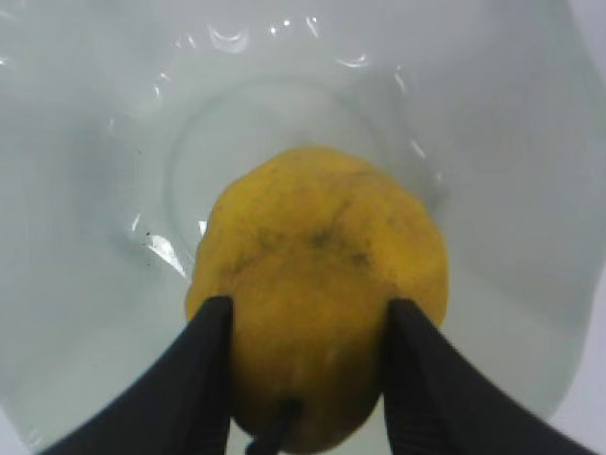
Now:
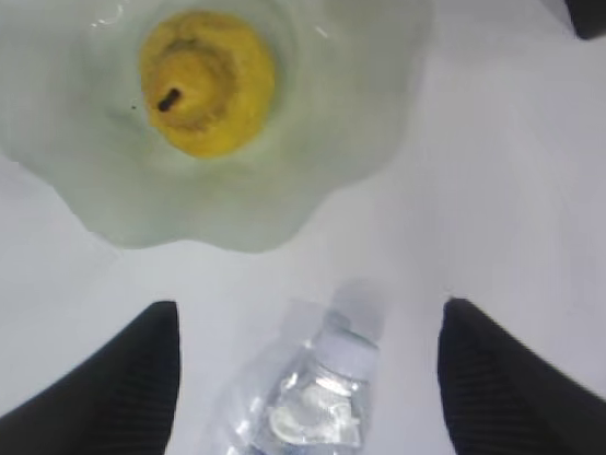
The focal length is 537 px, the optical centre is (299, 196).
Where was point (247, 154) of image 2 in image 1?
hidden
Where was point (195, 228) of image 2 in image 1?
hidden
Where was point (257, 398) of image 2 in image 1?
out of view
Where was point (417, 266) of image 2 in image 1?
out of view
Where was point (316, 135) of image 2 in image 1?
hidden
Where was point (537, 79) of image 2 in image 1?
out of view
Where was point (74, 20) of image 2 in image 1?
[89, 102]
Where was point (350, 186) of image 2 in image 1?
hidden
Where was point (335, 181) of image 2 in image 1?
hidden
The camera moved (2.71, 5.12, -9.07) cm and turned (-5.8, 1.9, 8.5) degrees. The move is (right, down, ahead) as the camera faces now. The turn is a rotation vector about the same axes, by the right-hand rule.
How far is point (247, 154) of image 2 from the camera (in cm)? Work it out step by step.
Match in image 1: hidden, so can't triangulate
Depth ~ 30.8 cm
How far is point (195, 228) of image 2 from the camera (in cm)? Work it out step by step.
Match in image 1: hidden, so can't triangulate
Depth ~ 30.9 cm
